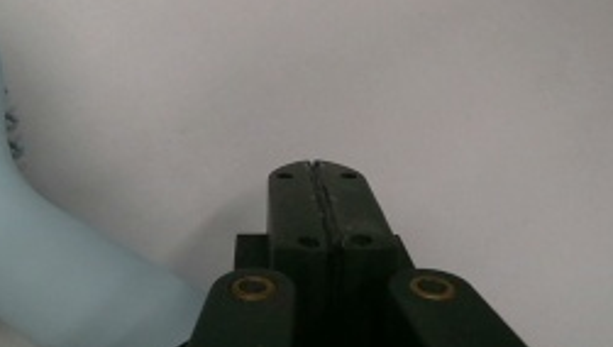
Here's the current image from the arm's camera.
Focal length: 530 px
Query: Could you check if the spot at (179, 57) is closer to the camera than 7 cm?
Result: Nope
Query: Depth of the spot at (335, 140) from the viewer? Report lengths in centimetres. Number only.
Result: 13.3
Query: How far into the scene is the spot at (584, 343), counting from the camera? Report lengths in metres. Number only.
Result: 0.122
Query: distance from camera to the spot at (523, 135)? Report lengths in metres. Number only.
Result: 0.142
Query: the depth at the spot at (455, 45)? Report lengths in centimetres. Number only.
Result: 14.9
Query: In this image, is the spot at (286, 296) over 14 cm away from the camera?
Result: Nope
